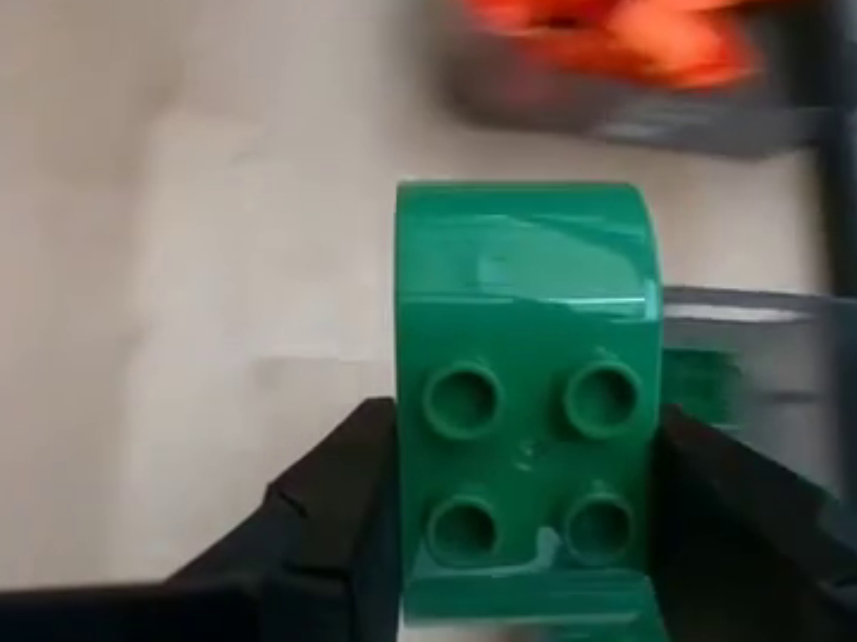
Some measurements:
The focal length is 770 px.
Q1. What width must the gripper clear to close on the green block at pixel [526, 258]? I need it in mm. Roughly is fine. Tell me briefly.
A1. The green block at pixel [526, 258] is approximately 31 mm in width.

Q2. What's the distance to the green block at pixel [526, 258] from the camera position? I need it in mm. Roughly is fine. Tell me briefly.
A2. The green block at pixel [526, 258] is at a depth of 94 mm.

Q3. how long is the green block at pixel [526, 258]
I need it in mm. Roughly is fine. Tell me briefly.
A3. At full length, the green block at pixel [526, 258] measures close to 49 mm.

